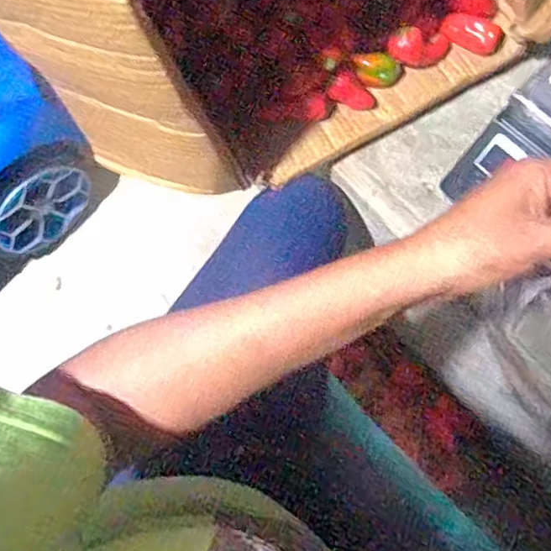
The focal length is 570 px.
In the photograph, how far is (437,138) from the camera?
63.5 cm

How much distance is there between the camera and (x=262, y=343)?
0.347 meters

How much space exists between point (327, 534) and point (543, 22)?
532 mm

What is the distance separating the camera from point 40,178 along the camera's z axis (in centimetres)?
97.9

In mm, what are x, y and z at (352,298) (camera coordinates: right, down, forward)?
(43, 9, 323)

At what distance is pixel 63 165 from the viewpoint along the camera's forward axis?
0.991 m

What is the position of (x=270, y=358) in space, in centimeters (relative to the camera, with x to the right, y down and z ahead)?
(-0.2, 4.3, 35.4)

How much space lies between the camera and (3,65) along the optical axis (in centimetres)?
88.9

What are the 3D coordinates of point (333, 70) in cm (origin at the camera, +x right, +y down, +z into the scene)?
(6.3, -22.4, 58.6)

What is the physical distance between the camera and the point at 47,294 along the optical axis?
1147 millimetres

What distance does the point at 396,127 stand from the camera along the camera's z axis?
0.631 metres

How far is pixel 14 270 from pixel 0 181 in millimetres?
258

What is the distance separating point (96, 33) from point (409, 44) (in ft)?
1.137

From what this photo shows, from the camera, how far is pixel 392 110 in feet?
2.044

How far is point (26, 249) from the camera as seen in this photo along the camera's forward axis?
1.093 meters

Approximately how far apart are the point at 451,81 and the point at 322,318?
42.1 centimetres
